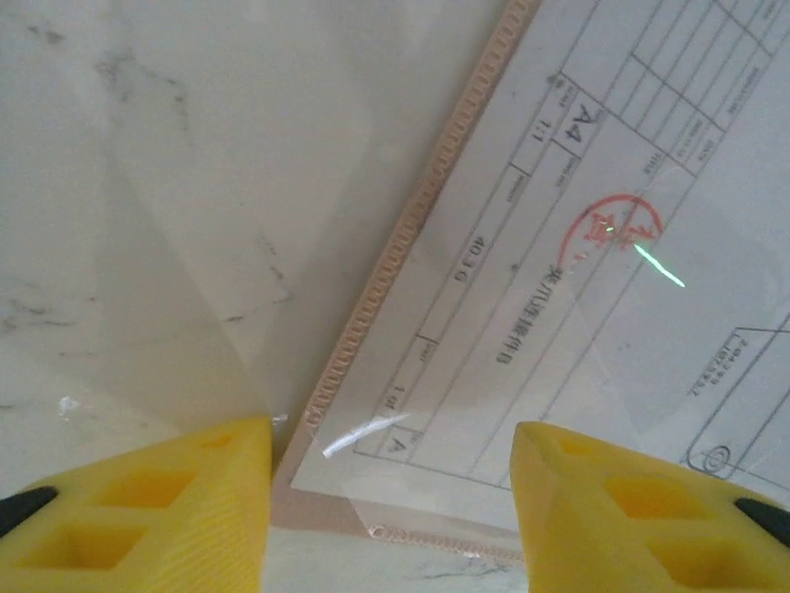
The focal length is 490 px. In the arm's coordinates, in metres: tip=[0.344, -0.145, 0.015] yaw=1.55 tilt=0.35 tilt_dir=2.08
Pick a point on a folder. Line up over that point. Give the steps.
Folder: at (307, 507)
Going straight down, the gripper lands at: (392, 433)
Gap right in the image ≈ -0.018 m
Gap up in the image ≈ -0.016 m
Image right, in the arm's axes = (cos(yaw), sin(yaw)) = (cos(1.55), sin(1.55)) = (0.021, 1.000)
Image up, in the arm's axes = (-sin(yaw), cos(yaw)) = (-1.000, 0.021)
Move = gap right × image right + gap up × image up = -0.018 × (0.021, 1.000) + (-0.016) × (-1.000, 0.021) = (0.016, -0.018) m
New position = tip + move = (0.344, -0.145) + (0.016, -0.018) = (0.360, -0.163) m
Distance to move = √(0.016² + (-0.018)²) = 0.024 m
Already lined up (within 0.02 m)? 0.024 ≥ 0.02, so no
